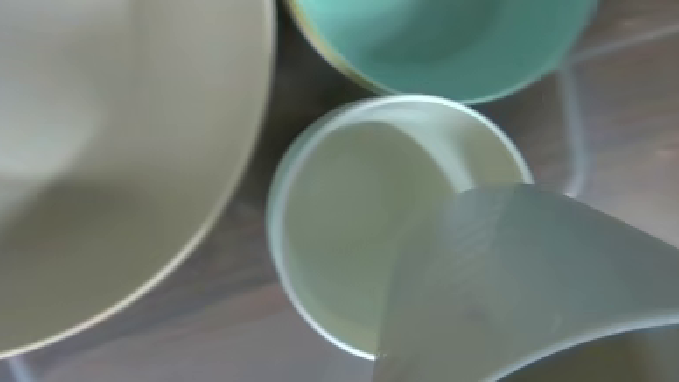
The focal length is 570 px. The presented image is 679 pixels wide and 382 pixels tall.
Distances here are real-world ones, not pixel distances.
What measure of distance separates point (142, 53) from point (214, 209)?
2.95 inches

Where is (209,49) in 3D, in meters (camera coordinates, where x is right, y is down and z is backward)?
(-0.045, -0.049, -0.206)

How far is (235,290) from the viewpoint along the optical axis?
0.262 meters

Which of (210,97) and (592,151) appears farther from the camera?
(592,151)

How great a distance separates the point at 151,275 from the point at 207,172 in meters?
0.038

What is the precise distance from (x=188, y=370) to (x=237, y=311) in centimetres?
3.6

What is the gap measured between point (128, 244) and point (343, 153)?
84 millimetres

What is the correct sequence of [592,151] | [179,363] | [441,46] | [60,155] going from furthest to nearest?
[592,151] > [179,363] > [441,46] > [60,155]

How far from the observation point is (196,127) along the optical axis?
0.674 ft

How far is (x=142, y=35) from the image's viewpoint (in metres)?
0.219

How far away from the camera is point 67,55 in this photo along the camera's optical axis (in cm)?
21.7

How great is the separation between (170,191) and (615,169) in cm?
22.5

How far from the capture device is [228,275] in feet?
0.855

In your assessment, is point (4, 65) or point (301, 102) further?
point (301, 102)

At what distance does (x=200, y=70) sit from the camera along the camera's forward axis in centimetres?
20.9

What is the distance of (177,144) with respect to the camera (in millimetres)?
209

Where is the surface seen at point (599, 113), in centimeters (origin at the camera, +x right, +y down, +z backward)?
(13.4, -4.0, -28.8)

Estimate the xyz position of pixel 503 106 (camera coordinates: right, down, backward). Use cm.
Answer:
(8.0, -4.1, -27.7)

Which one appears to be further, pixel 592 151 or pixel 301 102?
pixel 592 151

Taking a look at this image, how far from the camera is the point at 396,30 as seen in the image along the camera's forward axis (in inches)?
9.34

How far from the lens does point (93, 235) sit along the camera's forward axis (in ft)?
0.669

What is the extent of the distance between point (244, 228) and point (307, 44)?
0.281 feet

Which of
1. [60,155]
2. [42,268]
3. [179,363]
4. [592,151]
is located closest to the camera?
[42,268]
